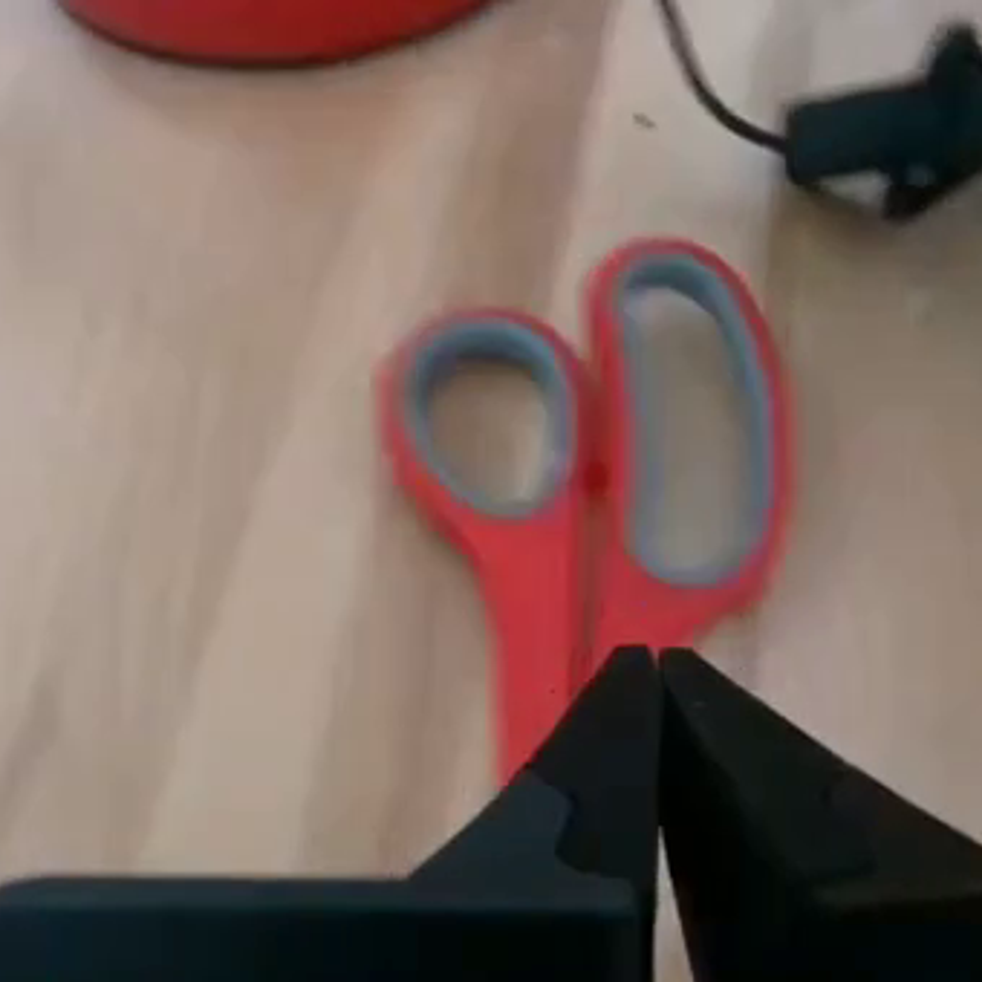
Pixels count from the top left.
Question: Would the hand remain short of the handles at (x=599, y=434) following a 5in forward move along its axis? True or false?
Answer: false

